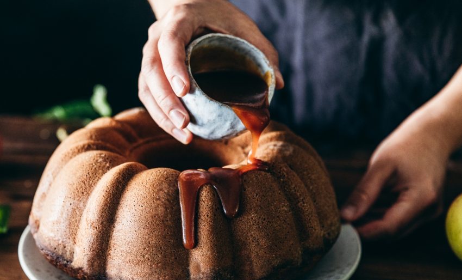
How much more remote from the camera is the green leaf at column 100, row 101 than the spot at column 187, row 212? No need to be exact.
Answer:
40 cm
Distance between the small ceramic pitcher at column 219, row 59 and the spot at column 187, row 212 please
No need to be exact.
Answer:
12 cm
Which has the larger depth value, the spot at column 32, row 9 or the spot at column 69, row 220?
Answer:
the spot at column 32, row 9
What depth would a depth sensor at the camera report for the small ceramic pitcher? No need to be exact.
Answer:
57 cm
